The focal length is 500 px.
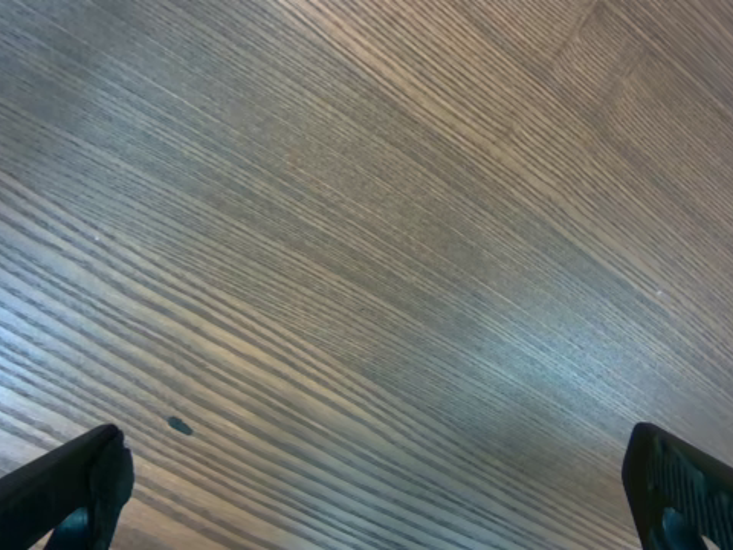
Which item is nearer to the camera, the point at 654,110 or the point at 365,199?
the point at 365,199

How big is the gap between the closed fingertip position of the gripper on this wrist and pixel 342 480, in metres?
0.188

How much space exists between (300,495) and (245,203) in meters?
0.155

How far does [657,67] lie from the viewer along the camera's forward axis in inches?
10.09

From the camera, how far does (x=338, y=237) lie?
24.0 cm

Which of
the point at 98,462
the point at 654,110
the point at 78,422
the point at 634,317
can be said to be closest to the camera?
the point at 98,462

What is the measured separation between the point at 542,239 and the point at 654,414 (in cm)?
14.2

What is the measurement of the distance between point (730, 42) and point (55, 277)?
1.180 feet

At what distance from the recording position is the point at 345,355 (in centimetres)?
25.2

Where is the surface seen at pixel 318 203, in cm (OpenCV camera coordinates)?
(-2.3, -3.3, 23.4)

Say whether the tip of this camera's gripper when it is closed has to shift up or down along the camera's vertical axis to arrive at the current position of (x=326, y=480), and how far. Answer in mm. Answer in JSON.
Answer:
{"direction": "down", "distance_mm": 76}

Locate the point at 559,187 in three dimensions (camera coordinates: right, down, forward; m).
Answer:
(0.102, -0.046, 0.258)

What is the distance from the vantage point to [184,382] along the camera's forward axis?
0.238 metres

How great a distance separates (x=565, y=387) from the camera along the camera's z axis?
284 millimetres

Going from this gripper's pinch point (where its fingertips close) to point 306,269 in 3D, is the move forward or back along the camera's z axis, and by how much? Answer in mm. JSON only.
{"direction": "forward", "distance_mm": 144}

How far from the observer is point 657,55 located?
25.5cm

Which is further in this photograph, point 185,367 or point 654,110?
point 654,110

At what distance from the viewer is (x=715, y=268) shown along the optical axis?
0.949ft

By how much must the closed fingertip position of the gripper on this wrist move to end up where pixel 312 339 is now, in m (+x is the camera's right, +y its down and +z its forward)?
(-0.028, -0.002, 0.152)

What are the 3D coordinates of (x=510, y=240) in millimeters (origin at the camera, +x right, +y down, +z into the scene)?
(76, -18, 258)

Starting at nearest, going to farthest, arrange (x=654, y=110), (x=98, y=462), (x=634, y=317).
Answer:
(x=98, y=462), (x=654, y=110), (x=634, y=317)

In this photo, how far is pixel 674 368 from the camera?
29.8cm

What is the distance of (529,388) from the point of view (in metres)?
0.279

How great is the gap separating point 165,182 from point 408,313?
0.427 ft

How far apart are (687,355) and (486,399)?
0.441ft

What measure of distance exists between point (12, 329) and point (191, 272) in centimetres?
7.9

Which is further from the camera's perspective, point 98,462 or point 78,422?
point 78,422
